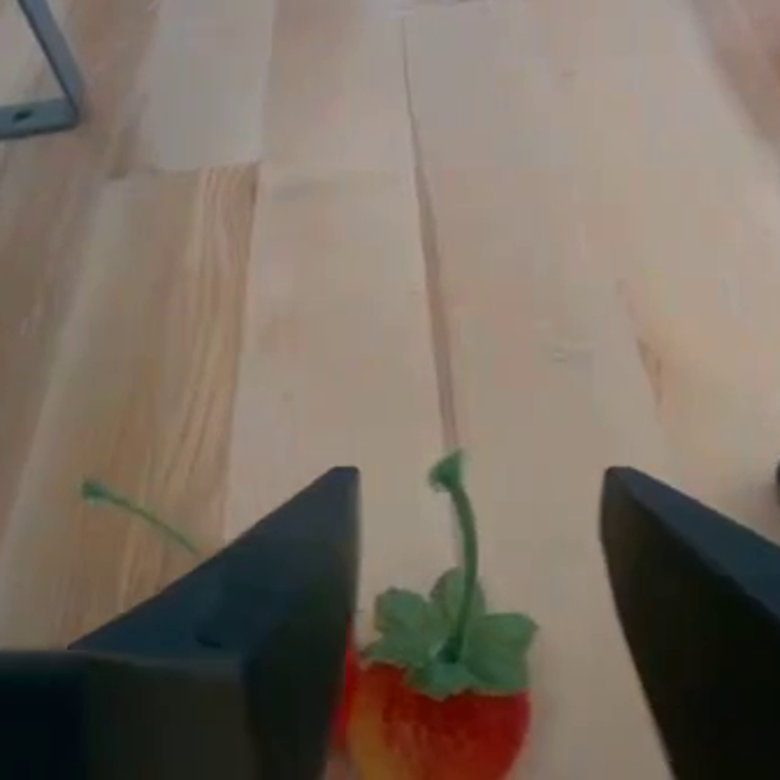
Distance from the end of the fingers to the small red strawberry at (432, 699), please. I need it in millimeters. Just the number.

30

